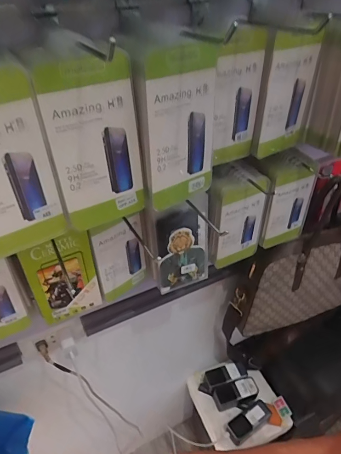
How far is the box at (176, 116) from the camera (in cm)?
35.6
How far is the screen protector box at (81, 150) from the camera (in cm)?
33.0
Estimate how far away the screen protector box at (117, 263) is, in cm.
52.0
